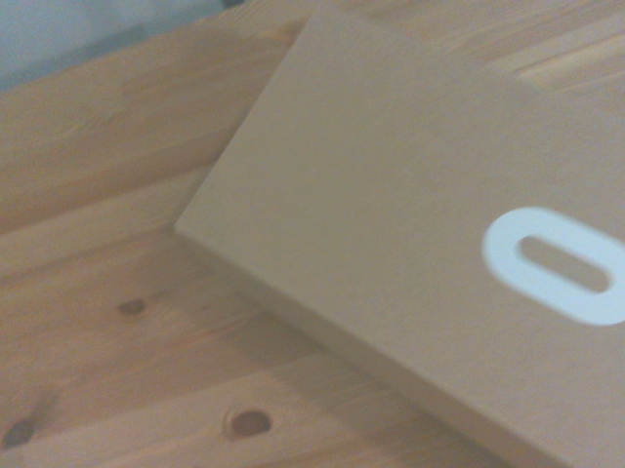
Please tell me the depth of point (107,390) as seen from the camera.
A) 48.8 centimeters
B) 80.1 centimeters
A
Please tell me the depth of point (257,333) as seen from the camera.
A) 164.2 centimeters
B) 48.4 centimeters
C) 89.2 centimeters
B
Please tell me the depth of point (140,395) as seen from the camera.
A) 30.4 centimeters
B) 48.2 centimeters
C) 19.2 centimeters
B
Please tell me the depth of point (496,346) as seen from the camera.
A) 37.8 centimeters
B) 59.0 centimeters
A
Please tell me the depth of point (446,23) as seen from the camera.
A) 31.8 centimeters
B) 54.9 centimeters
B
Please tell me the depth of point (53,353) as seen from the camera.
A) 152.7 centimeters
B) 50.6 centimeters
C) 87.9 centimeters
B
